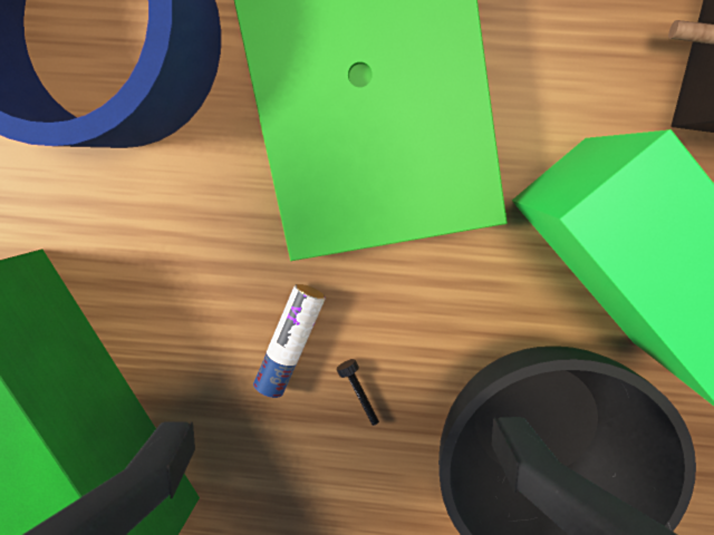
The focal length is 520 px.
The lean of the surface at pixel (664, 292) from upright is 90°.
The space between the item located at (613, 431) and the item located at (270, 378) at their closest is 3 inches.
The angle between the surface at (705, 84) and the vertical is 0°.
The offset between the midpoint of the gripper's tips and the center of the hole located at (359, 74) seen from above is 4 inches.
